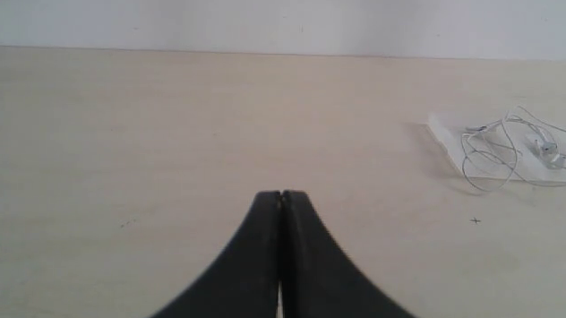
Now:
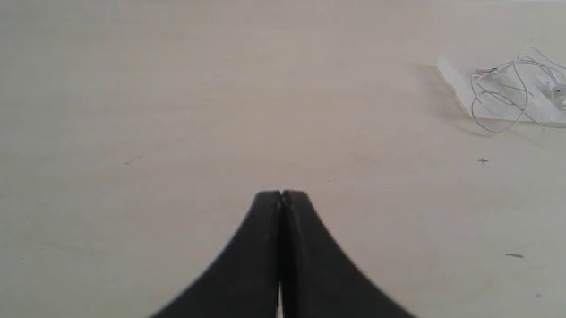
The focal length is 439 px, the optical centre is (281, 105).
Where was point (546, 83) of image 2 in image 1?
[535, 141]
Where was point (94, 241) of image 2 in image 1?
[86, 308]
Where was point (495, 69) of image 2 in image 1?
[485, 127]
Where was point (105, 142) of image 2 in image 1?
[100, 204]
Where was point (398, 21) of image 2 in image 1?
[389, 80]
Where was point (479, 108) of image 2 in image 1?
[470, 167]
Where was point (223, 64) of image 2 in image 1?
[219, 122]
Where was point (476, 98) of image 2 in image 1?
[467, 157]
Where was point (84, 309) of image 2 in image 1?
out of view
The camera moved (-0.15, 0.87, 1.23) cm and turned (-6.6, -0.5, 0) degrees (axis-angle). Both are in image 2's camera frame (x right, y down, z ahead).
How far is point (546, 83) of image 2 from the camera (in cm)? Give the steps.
Match in image 1: (535, 141)
Lens distortion: small
Without the rotation = (535, 141) rotated by (6.6, 0.5, 0) degrees = (539, 90)
Disparity in x = 539 - 546 = -7 px, too small to triangulate
Estimated depth ≈ 55.7 cm
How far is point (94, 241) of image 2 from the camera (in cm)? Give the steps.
Match in image 1: (86, 308)
Lens distortion: small
Without the rotation = (86, 308) rotated by (6.6, 0.5, 0) degrees = (99, 249)
Disparity in y = 249 - 241 = 8 px, too small to triangulate
Estimated depth ≈ 30.1 cm
